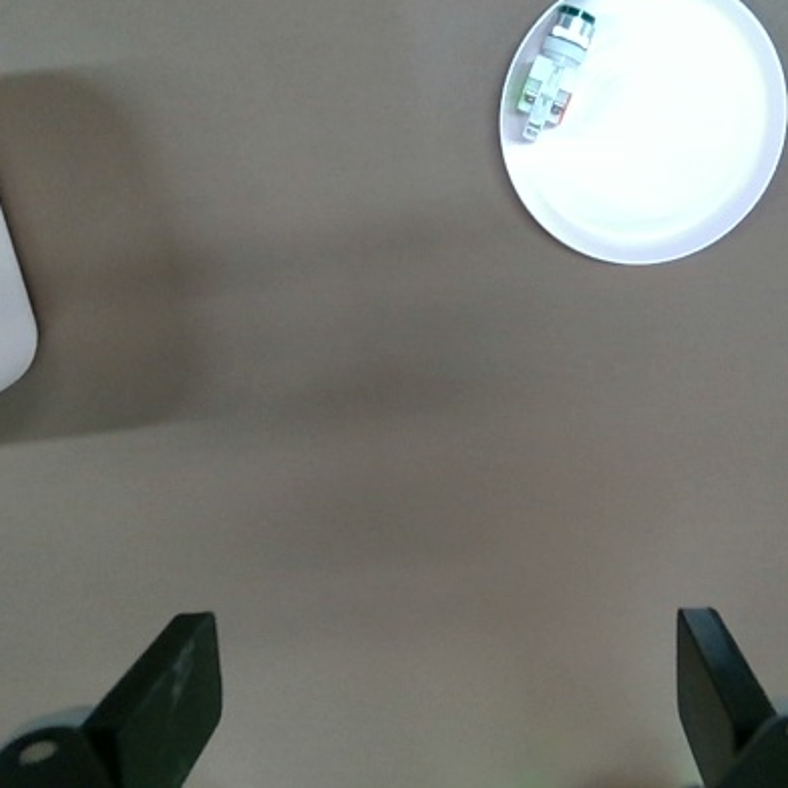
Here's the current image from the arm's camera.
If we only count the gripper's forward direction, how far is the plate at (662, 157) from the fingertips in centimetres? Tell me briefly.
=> Still 37.4cm.
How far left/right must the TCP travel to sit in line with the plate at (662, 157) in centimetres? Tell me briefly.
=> 12.3cm right or so.
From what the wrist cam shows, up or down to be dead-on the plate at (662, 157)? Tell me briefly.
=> Up from the camera's view.
